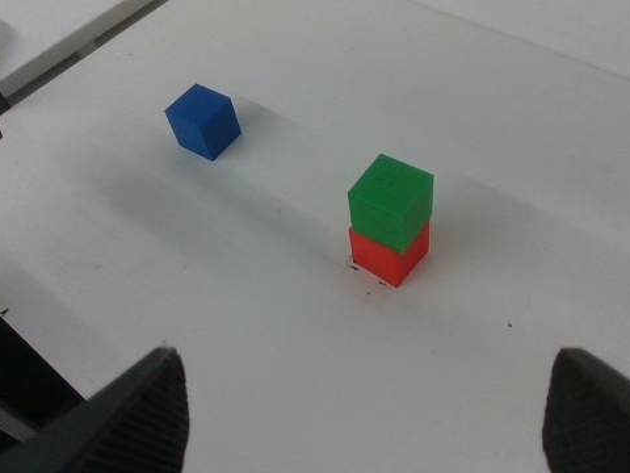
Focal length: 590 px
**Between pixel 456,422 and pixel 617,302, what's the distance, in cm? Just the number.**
17.1

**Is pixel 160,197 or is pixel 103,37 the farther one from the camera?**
pixel 103,37

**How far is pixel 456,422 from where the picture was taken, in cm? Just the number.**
44.8

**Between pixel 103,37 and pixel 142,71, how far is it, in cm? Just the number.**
14.5

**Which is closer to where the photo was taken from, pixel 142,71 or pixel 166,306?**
pixel 166,306

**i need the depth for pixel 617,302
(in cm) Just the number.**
48.5

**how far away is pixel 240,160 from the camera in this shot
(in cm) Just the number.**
63.3

